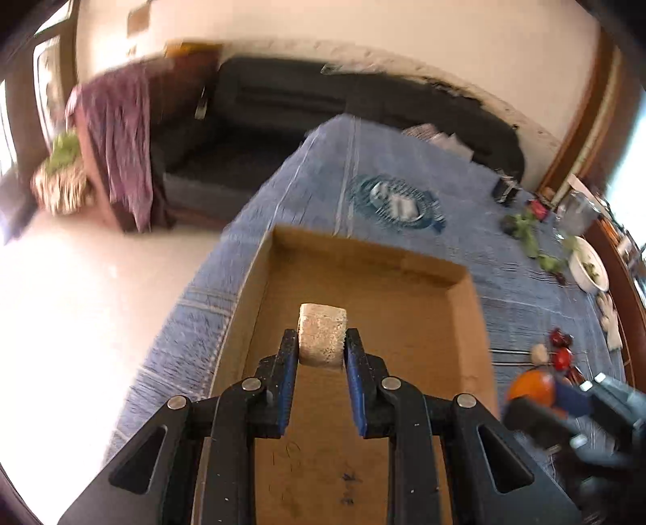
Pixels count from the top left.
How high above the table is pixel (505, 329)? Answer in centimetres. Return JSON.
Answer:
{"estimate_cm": 0.0}
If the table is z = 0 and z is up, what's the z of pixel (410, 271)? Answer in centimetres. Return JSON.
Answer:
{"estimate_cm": 1.7}
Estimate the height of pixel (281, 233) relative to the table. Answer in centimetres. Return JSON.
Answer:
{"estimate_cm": 3.2}
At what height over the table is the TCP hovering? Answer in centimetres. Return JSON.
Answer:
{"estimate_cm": 6.5}
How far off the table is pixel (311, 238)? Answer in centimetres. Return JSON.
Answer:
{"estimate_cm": 3.1}
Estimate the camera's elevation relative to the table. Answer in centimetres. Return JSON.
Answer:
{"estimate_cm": 18.9}
